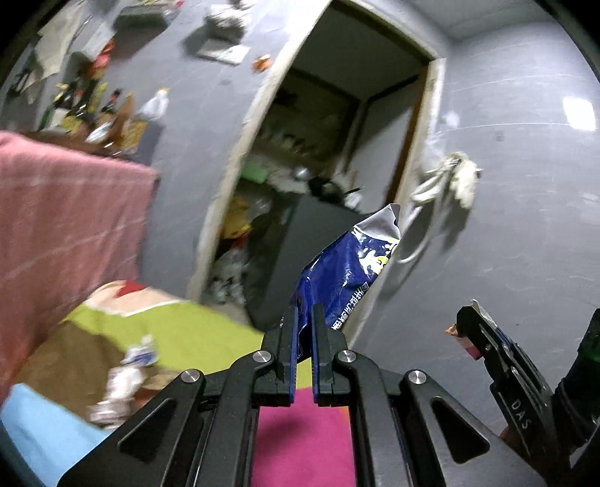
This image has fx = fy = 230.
In this photo, does pixel (153, 159) lie less than 40 cm from the point the shot was taken from? Answer yes or no. no
In this photo, does pixel (283, 390) lie less than 10 cm from the point the shot was taken from? Answer yes or no. yes
In this photo, does pixel (194, 177) lie less than 100 cm from the point the shot was taken from? Answer yes or no. yes
In this photo, does pixel (180, 215) lie less than 100 cm from the point the shot was taken from? Answer yes or no. yes
In this photo, does pixel (350, 148) lie less than 100 cm from the point the shot was taken from? Answer yes or no. no
